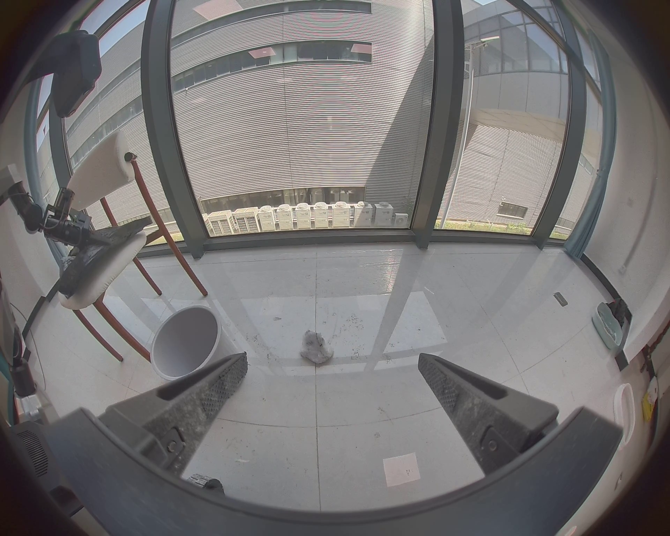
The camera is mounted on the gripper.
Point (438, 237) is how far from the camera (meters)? About 1.139 m.
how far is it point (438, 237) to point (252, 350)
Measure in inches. About 49.8 in.
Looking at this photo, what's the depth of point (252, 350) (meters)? About 0.600 m.
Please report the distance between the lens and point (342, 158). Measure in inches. About 35.4 in.
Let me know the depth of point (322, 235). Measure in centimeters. About 110.9 cm.
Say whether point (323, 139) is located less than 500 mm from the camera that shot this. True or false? False.
